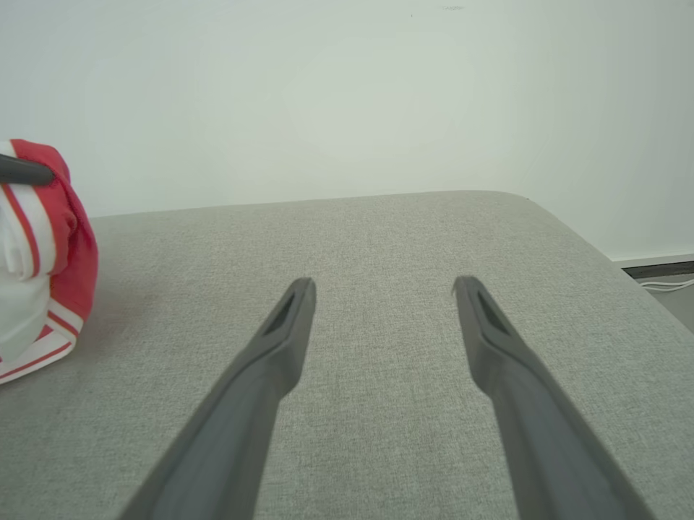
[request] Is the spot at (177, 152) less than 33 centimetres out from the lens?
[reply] no
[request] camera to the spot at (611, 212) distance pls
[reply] 69.0 centimetres
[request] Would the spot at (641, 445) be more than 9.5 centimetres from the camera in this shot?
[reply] yes
